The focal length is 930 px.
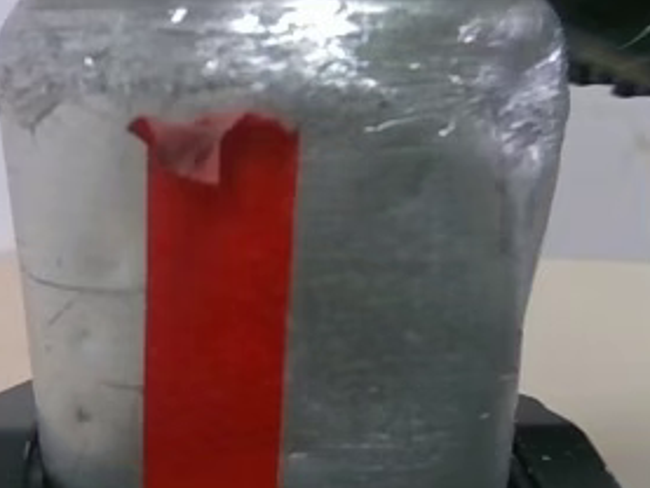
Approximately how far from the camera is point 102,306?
0.062m

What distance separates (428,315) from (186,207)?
18 mm

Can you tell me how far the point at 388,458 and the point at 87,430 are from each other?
0.84 inches

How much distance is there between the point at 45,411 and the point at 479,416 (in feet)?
0.106

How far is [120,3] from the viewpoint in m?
0.062

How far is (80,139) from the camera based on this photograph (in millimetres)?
62

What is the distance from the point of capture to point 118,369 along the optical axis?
0.205 ft

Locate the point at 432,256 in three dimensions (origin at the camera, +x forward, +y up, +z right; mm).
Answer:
(64, -1, 7)

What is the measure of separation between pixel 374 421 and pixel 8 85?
0.115ft

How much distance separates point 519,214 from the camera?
6.8cm

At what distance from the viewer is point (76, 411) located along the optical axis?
0.213ft

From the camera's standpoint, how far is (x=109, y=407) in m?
0.063

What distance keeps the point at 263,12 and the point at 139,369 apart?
0.081 ft

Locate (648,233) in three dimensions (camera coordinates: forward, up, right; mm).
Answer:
(900, 6, 287)

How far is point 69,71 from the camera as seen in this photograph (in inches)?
2.44

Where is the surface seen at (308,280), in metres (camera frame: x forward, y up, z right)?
(0.061, -0.002, -0.001)

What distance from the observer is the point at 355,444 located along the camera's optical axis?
63 mm
